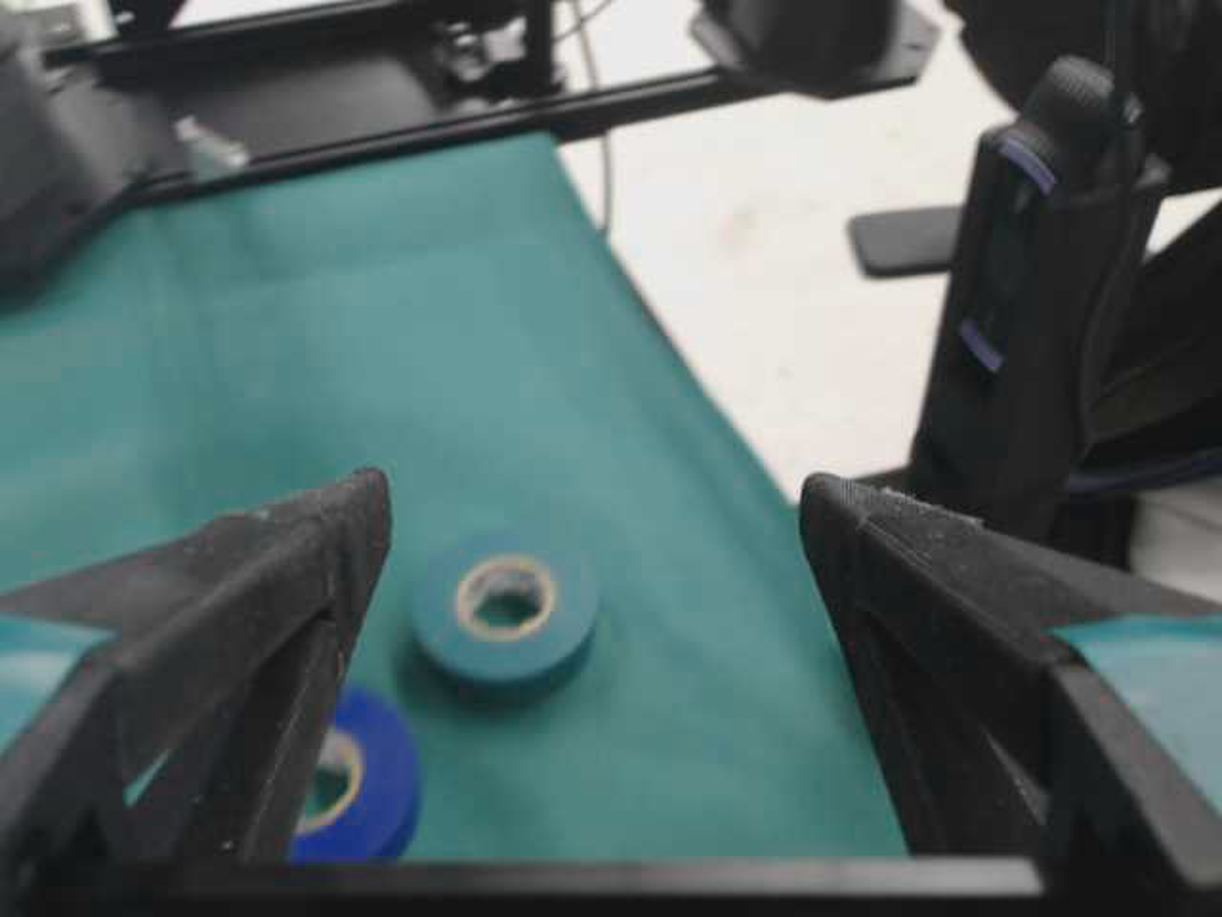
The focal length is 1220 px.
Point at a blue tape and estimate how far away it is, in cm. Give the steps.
Position in the image: (510, 663)
Edges: (413, 614), (594, 614)
Span in the image = 594 - 413 = 181 px
True span ≈ 7.0 cm
Depth = focal length × true span / span in the image = 1220 × 7.0 / 181 = 47.2 cm
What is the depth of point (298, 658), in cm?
13.9
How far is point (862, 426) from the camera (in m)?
1.758
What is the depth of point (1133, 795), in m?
0.089
